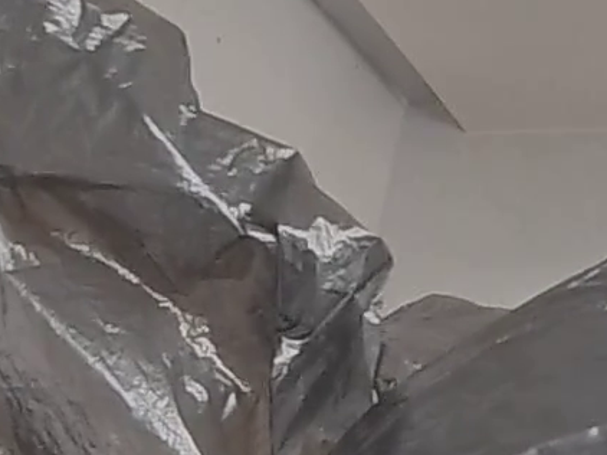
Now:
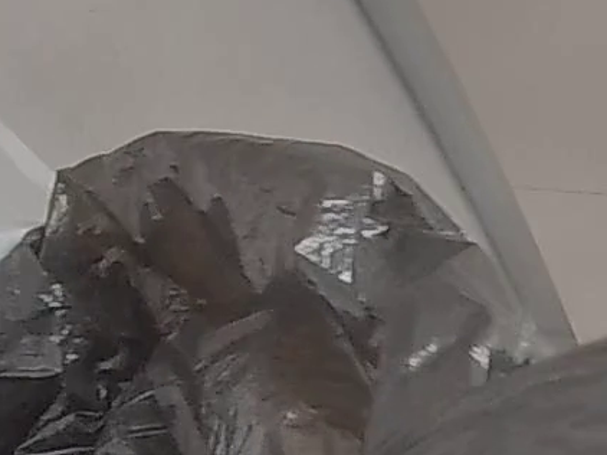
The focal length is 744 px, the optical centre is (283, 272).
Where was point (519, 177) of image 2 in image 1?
out of view
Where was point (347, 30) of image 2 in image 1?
out of view
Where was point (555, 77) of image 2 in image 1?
out of view
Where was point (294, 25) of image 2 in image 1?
out of view
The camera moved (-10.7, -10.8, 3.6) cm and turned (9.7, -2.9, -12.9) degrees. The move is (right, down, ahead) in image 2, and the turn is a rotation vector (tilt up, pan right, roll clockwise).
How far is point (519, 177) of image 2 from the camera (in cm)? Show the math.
Match in image 1: out of view, so can't triangulate
Depth ≈ 74.5 cm
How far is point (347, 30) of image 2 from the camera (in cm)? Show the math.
Match in image 1: out of view, so can't triangulate
Depth ≈ 71.0 cm
